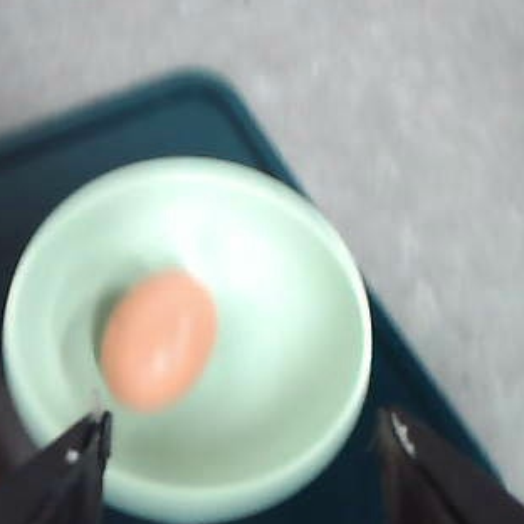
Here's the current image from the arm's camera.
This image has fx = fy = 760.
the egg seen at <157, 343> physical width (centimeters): 4.7
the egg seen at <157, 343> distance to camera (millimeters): 325
